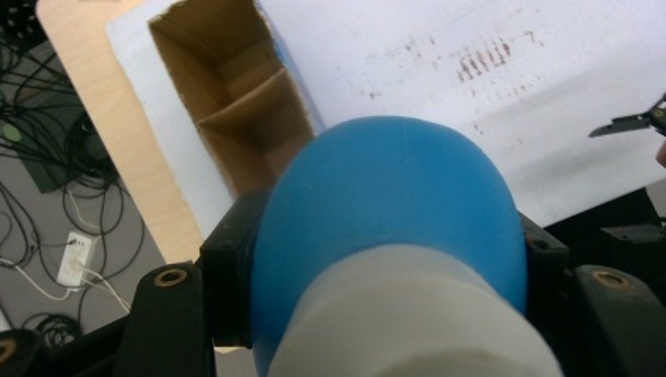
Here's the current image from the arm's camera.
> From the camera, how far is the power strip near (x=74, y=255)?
1241 mm
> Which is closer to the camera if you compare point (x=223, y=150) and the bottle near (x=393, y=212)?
the bottle near (x=393, y=212)
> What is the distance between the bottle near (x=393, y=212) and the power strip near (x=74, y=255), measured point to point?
1534 mm
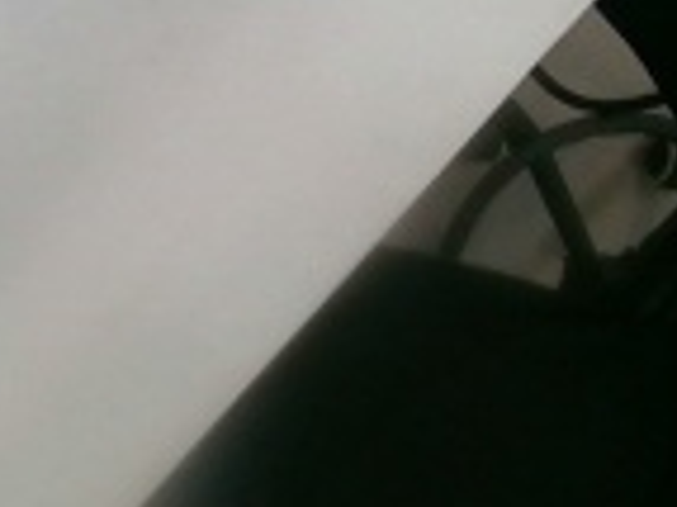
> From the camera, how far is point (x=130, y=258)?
252 mm
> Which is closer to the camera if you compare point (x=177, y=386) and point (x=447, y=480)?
point (x=177, y=386)
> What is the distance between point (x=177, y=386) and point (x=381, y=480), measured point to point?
164 mm
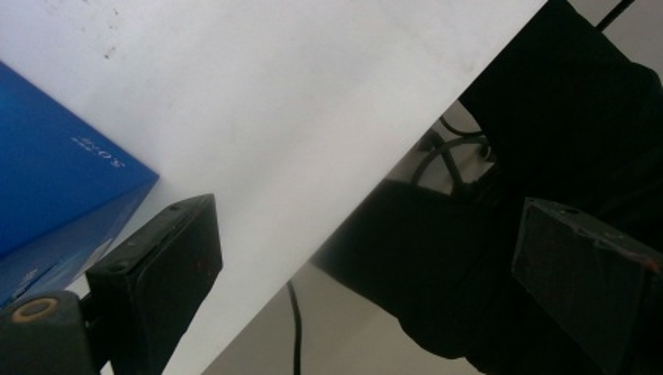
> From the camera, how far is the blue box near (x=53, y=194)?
161 mm
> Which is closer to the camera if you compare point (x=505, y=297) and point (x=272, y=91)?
point (x=272, y=91)
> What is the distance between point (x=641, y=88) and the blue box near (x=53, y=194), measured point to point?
533 mm
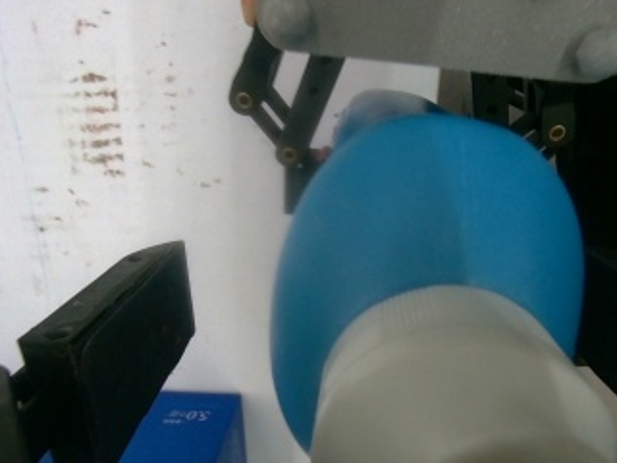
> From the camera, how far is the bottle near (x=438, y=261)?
66 mm
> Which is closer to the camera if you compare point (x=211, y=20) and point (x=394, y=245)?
point (x=394, y=245)
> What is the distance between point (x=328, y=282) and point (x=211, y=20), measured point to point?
268 mm
